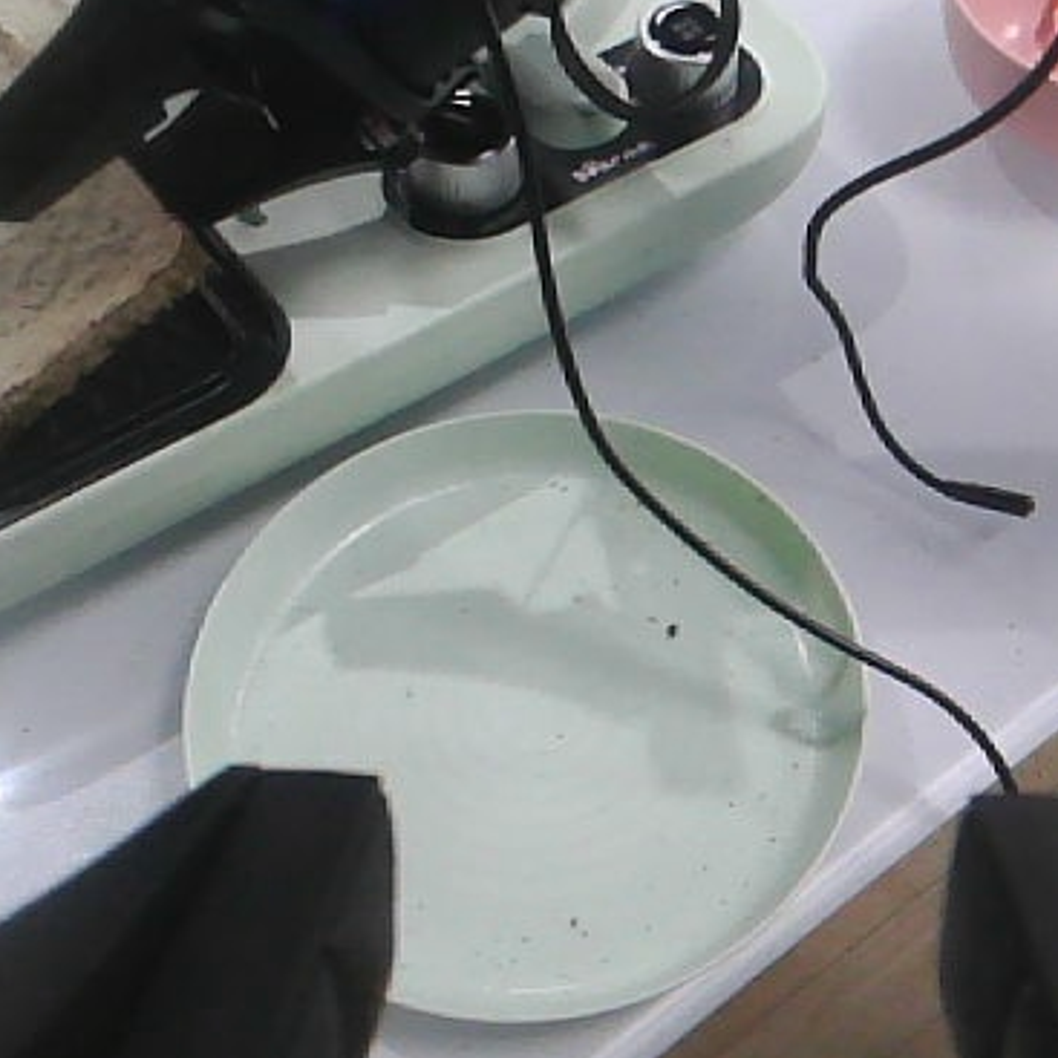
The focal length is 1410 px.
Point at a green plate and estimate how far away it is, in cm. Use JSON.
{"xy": [609, 748], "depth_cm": 39.6}
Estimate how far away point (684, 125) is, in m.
0.45
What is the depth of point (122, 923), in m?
0.09
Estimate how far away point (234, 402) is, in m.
0.39
